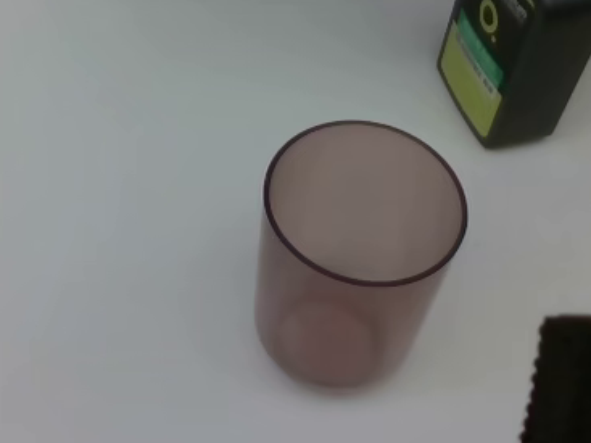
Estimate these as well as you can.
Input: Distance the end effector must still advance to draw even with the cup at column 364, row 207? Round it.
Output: 9 in
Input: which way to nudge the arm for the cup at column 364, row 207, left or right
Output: right
